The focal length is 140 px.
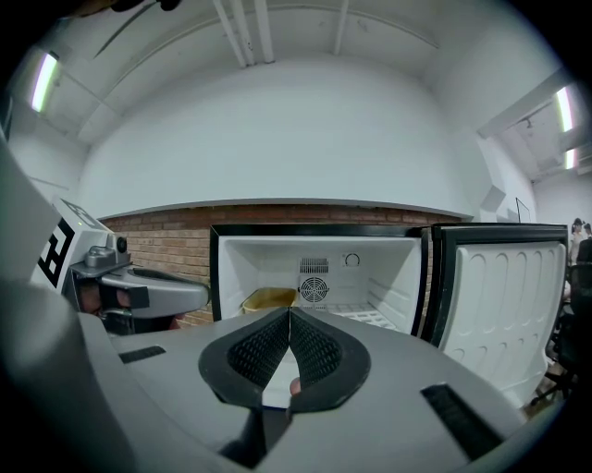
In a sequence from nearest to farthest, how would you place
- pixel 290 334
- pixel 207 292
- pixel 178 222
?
pixel 290 334, pixel 207 292, pixel 178 222

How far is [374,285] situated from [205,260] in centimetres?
89.0

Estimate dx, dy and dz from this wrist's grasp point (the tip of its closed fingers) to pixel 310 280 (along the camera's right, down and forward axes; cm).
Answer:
(5.2, 8.5, 31.5)

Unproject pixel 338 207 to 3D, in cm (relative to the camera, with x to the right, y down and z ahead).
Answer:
(24.6, -16.7, 78.4)

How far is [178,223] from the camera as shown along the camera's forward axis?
795 mm

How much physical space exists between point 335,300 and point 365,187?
0.57 metres

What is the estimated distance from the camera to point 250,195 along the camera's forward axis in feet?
2.16

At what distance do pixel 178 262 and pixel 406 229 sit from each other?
116.3 centimetres

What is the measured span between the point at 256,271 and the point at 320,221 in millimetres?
494

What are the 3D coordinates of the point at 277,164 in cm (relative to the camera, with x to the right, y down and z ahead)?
(-9.0, -36.4, 66.4)

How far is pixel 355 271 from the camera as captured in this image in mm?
418

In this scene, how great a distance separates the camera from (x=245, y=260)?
0.33 metres

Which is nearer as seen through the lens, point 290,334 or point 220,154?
point 290,334

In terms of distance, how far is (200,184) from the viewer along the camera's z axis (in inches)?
26.23

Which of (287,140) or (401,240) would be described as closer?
(401,240)

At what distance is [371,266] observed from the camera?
0.39m

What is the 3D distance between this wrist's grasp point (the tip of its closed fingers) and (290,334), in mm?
27

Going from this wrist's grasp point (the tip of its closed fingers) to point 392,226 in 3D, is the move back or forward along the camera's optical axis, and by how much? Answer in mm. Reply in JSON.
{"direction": "forward", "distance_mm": 114}

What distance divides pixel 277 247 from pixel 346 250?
0.22 metres

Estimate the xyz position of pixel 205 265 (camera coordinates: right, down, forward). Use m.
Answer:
(-0.560, 0.184, 0.775)

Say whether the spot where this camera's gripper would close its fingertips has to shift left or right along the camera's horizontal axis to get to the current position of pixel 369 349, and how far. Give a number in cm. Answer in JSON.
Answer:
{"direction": "right", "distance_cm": 3.9}

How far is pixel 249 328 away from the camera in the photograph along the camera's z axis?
6.9 cm

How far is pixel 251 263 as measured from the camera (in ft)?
1.19

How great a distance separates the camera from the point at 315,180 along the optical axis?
0.66m

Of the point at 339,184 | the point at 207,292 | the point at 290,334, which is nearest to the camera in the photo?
the point at 290,334

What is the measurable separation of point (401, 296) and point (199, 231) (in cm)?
101.6
